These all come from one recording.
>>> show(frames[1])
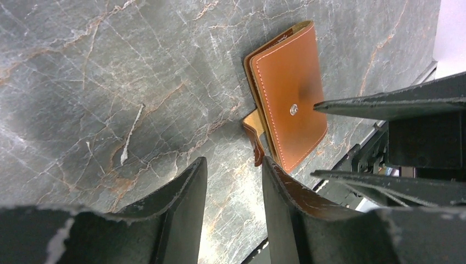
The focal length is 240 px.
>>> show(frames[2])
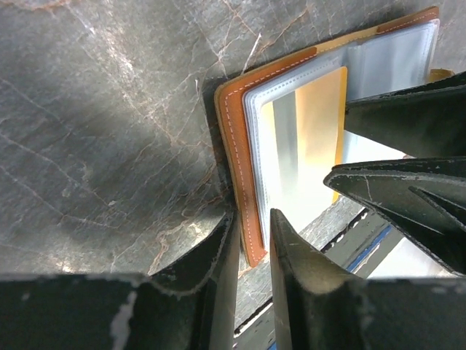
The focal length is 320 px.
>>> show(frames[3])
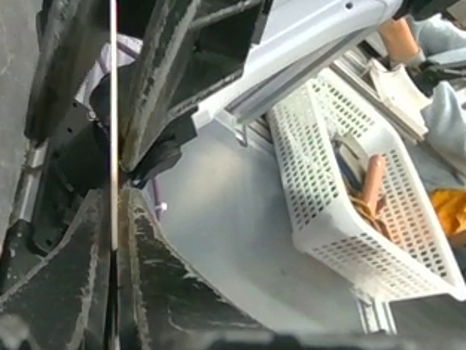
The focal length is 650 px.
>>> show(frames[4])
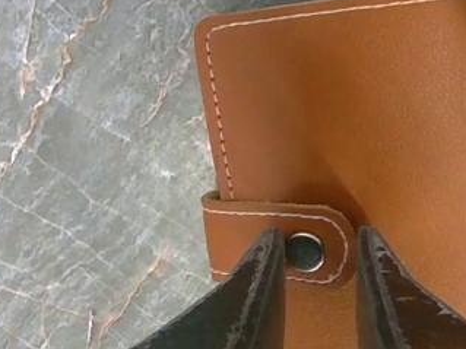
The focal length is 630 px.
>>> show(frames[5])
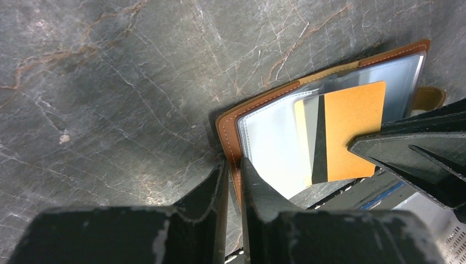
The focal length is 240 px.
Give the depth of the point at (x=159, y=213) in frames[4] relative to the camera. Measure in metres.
0.175
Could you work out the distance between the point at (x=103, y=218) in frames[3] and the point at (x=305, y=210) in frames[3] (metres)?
0.744
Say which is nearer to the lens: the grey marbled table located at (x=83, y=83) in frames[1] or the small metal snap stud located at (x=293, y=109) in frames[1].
grey marbled table
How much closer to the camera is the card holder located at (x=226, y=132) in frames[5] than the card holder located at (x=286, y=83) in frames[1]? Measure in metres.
0.042
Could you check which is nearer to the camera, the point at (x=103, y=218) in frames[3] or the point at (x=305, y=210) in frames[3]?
point at (x=103, y=218) in frames[3]
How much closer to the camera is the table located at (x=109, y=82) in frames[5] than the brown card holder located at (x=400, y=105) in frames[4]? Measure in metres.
0.040
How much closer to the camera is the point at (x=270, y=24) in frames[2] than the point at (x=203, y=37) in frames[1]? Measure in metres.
0.021
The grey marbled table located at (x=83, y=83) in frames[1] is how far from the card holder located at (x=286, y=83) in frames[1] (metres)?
0.127
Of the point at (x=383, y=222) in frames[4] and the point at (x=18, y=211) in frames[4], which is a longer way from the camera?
point at (x=18, y=211) in frames[4]
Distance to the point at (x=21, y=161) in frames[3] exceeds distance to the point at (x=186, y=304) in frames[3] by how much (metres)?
0.477
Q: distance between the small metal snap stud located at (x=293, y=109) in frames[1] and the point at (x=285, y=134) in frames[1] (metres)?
0.021
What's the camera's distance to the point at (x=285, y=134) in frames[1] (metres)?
0.189
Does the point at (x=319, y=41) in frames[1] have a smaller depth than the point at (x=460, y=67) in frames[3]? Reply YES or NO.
YES.
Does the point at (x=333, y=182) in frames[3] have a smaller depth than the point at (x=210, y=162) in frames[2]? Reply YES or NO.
NO.
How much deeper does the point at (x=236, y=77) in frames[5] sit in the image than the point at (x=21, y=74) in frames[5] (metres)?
0.040
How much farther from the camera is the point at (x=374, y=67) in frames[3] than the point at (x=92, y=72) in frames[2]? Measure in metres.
1.382
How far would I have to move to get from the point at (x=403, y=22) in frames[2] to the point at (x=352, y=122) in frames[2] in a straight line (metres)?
0.063
